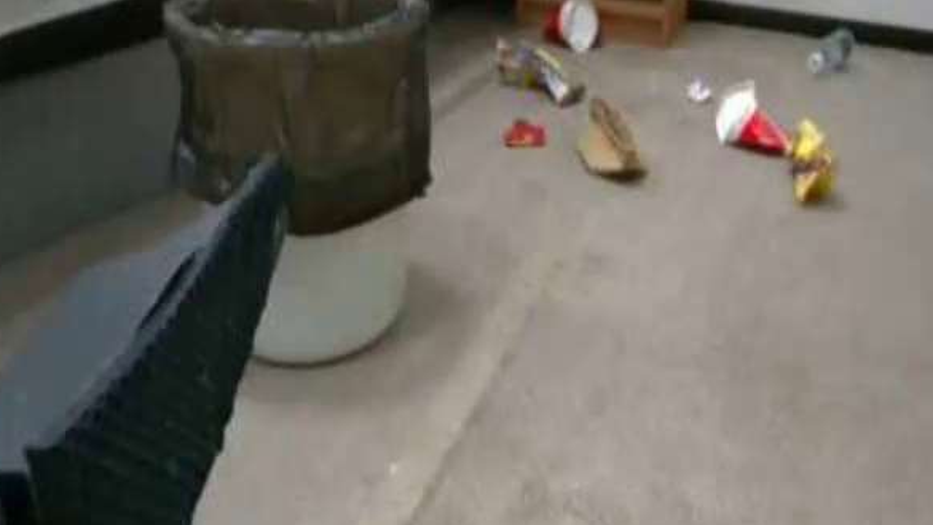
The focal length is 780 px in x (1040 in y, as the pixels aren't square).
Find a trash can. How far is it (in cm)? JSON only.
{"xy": [305, 72], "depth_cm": 67.6}
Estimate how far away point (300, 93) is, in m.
0.681
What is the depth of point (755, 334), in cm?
87.3
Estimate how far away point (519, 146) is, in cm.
130.4
